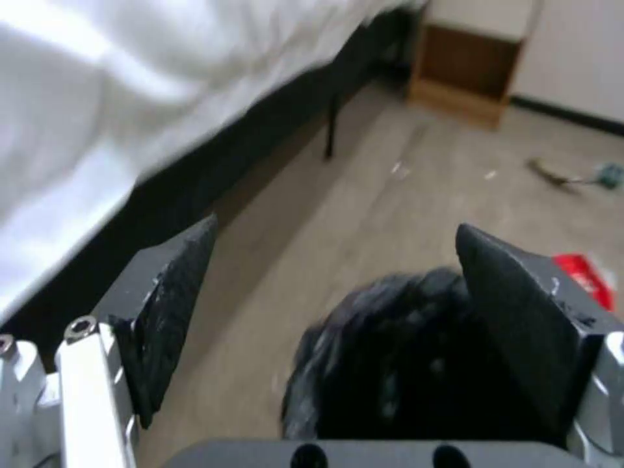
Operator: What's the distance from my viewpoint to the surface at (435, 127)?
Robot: Looks like 4.3 feet.
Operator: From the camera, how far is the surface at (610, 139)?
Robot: Close to 4.7 feet.
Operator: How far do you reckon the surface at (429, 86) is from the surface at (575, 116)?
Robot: 2.4 feet or so.
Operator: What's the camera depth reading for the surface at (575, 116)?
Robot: I'd say 4.9 feet.
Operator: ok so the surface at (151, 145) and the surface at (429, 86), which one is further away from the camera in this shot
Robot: The surface at (429, 86).
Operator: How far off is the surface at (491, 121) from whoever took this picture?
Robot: It's 4.4 feet away.
